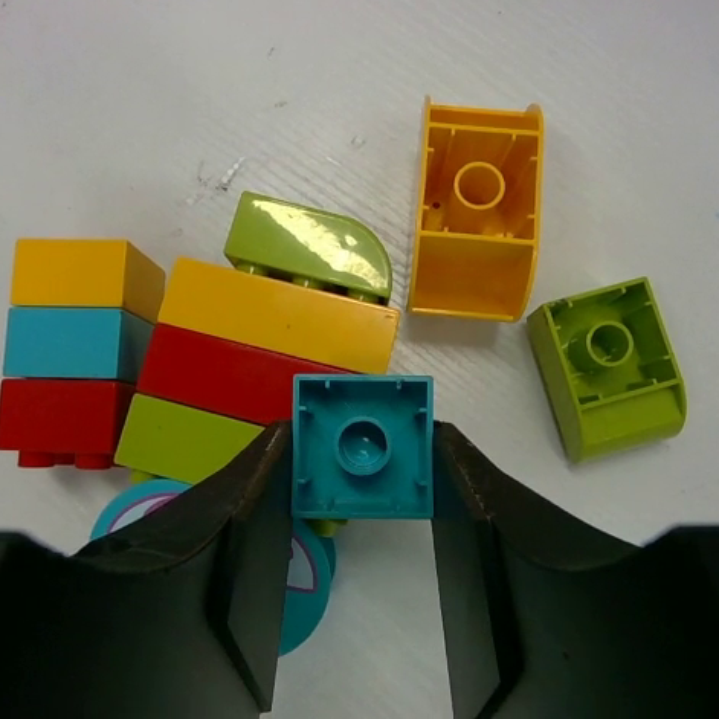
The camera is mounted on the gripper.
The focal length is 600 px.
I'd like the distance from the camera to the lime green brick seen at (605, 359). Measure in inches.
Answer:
6.8
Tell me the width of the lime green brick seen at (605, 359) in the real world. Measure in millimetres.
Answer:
36
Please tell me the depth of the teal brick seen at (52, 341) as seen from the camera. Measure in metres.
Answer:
0.158
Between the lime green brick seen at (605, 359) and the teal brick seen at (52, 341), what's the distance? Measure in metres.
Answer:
0.153
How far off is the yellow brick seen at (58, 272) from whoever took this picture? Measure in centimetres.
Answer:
16.1
